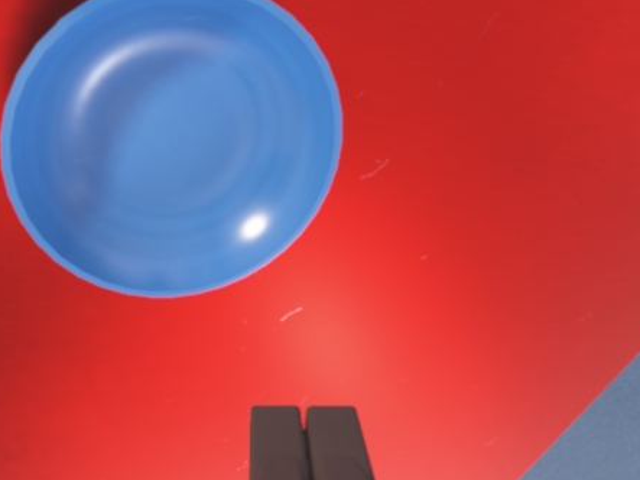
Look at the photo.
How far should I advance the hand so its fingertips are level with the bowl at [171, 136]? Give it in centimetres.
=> 14.6 cm
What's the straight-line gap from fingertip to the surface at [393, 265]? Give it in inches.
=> 9.0 in
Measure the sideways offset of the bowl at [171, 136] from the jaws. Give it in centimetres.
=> left by 4.4 cm
